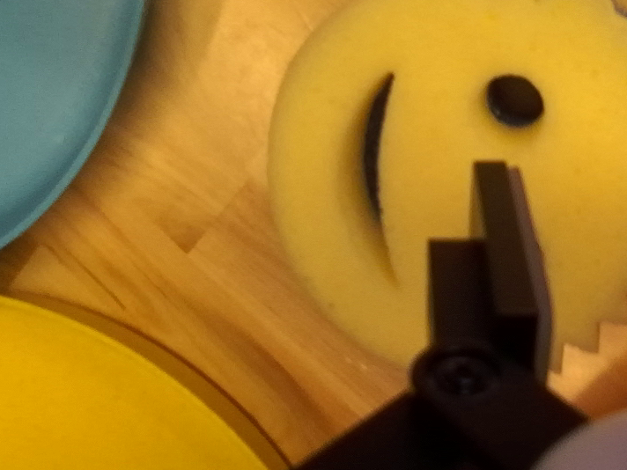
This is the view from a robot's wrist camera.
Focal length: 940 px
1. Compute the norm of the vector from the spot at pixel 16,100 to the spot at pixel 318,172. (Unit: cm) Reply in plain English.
The vector from the spot at pixel 16,100 to the spot at pixel 318,172 has a length of 11.5 cm.
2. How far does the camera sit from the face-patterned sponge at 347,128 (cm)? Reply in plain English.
Measured from the camera, the face-patterned sponge at 347,128 is 22.4 cm away.
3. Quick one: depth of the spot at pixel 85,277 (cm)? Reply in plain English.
Relative to the camera, the spot at pixel 85,277 sits at a depth of 31.1 cm.
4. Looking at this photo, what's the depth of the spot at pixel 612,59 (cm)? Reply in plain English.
From the lens, the spot at pixel 612,59 is about 19.7 cm away.
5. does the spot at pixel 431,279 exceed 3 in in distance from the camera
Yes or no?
yes
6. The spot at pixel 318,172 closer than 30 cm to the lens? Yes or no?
yes
